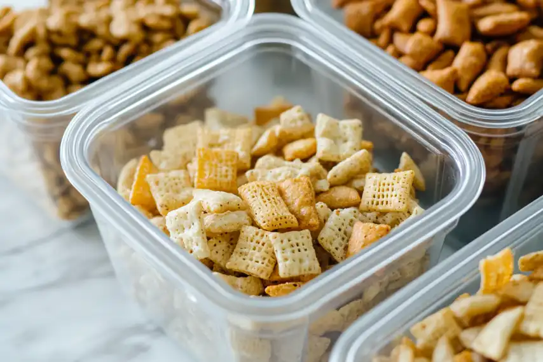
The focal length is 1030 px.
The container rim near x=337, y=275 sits 378 mm from the camera.
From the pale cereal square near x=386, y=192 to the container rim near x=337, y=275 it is 56 mm.
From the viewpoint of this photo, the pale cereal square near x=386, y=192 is 420 mm away.
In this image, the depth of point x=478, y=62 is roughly 458 mm.
